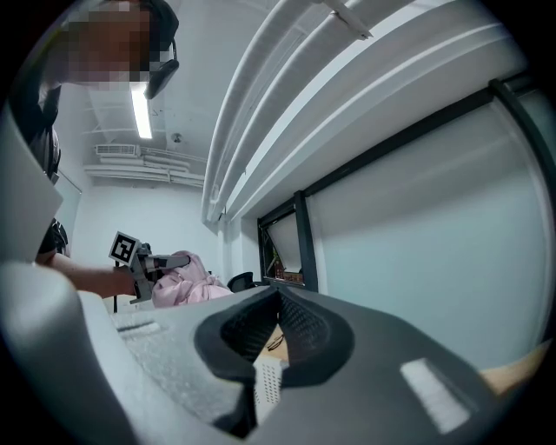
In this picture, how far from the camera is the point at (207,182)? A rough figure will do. Maybe 127 centimetres.
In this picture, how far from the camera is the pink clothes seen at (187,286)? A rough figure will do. Maybe 24 centimetres.
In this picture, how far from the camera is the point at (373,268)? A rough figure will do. Maybe 72 centimetres.
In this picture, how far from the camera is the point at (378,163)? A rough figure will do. Maybe 70 centimetres.
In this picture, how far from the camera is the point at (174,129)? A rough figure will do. Maybe 165 centimetres.
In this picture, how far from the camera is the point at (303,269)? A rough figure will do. Maybe 110 centimetres.
